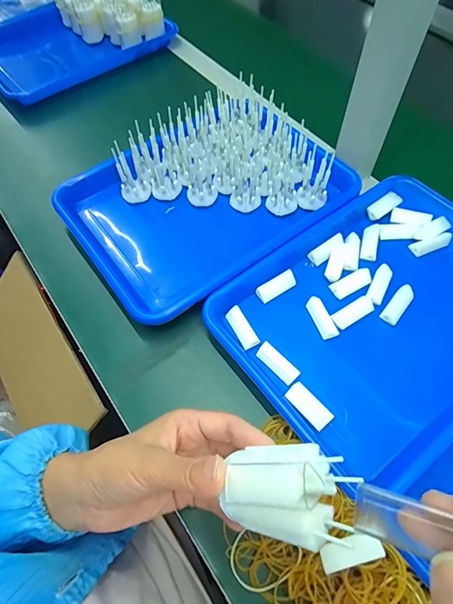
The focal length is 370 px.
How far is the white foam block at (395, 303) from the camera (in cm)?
40.8
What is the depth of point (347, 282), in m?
0.419
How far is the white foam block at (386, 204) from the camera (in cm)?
47.5
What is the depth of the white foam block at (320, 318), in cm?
40.2
